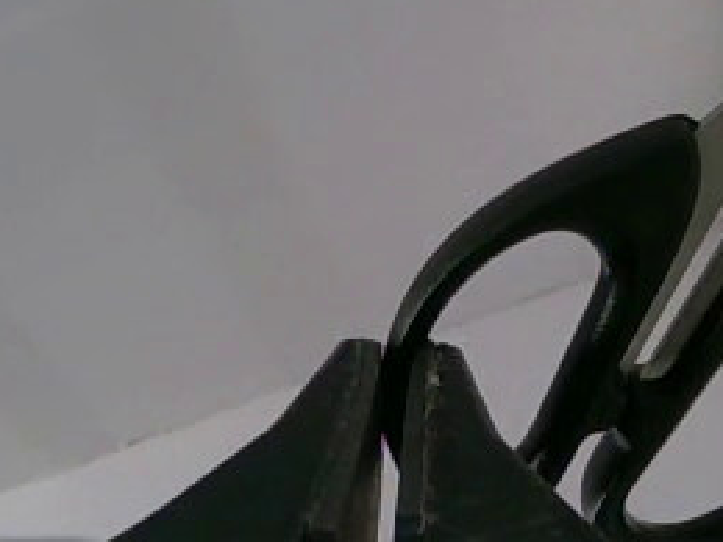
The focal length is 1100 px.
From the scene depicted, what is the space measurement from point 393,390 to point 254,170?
1.739ft

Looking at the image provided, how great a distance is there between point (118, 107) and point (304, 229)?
0.161 meters

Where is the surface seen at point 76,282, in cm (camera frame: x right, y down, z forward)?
(-17.6, 0.7, 69.5)

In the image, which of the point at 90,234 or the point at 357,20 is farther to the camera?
the point at 90,234

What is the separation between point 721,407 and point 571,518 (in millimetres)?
679

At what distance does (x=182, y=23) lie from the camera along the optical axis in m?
0.567

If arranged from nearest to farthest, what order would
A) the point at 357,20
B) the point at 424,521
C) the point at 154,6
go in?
the point at 424,521, the point at 154,6, the point at 357,20

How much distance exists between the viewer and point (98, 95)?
589mm

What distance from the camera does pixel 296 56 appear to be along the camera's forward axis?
0.603 metres

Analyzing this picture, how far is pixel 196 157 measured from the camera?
64.1 cm

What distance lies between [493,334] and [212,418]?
0.223 meters

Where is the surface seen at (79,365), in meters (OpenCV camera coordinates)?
(-0.190, 0.064, 0.757)

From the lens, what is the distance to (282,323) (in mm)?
781

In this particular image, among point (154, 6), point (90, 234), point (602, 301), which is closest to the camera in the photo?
point (602, 301)

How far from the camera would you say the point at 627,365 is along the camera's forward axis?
145 millimetres

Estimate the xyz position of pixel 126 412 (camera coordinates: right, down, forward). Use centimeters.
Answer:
(-17.0, 10.3, 81.5)

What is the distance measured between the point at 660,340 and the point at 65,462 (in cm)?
75.5

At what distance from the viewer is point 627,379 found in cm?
14.5

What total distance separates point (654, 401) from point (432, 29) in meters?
0.493

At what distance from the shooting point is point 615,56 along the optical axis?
2.183 feet

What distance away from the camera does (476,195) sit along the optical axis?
73.5 cm

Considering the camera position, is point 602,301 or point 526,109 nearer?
point 602,301
